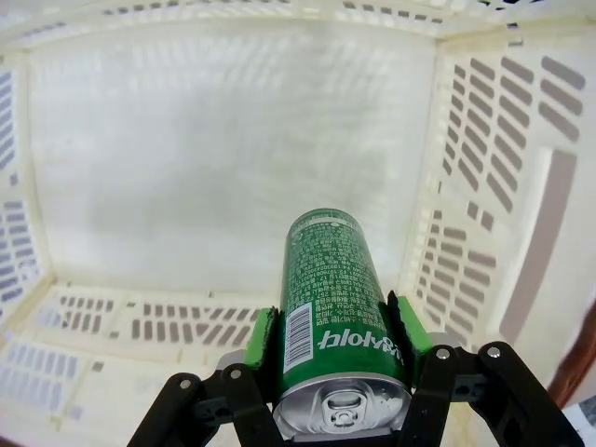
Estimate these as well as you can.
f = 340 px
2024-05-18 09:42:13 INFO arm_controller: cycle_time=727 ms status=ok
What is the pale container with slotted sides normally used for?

It is normally used for holding or carrying things.

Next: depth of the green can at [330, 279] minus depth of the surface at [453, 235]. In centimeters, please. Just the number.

-8.3

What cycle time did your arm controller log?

The logged cycle time was 727 ms.

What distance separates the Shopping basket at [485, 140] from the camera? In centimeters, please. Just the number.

17.7

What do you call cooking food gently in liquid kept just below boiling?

Simmering

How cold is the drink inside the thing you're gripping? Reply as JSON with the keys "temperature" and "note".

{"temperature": null, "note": "The photo can't show how cold the drink is."}

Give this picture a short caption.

Gripper holding a green can over a pale basket

